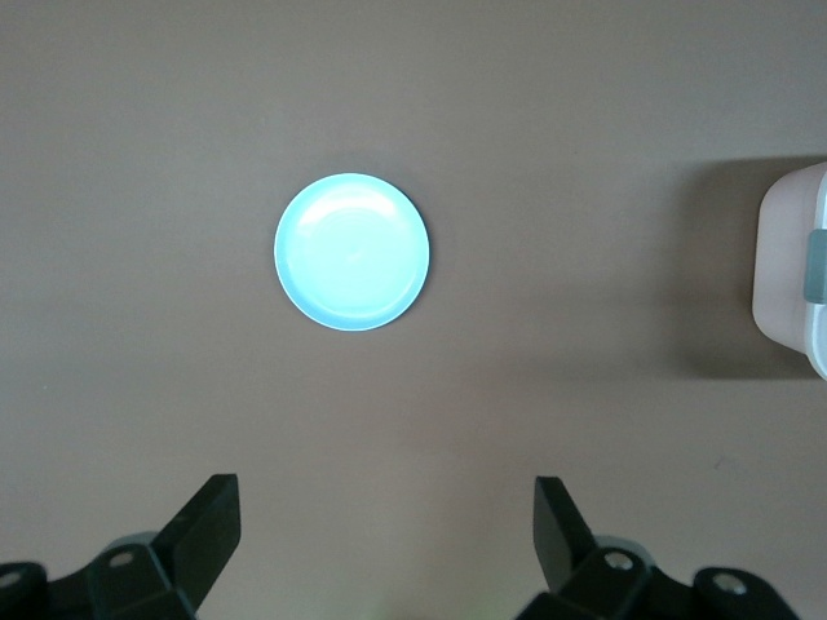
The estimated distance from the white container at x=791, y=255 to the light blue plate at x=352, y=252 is forty-six centimetres.
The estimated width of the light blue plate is eighteen centimetres.
